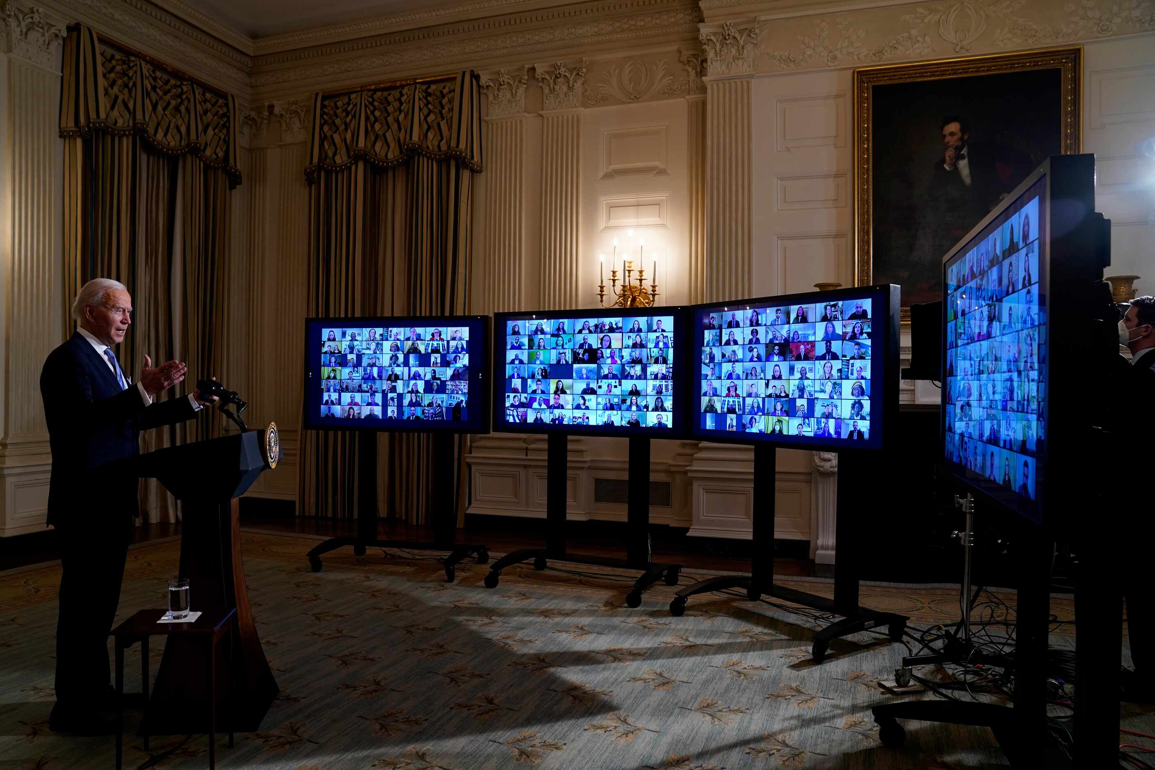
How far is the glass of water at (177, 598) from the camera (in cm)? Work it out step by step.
Opposite edges: (178, 577), (178, 619)
Physical span parallel to the image plane ≈ 12.3 cm
Span in the image = 619 − 577 = 42 px
Focal length ≈ 760 px
Distance from the camera = focal length × physical span / span in the image = 760 × 12.3 / 42 = 222.6 cm
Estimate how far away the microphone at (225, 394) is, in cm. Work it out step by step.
Opposite edges: (197, 381), (244, 409)
Physical span parallel to the image plane ≈ 19.0 cm
Span in the image = √((244 − 197)² + (409 − 381)²) = 55 px
Distance from the camera = focal length × physical span / span in the image = 760 × 19.0 / 55 = 262.5 cm
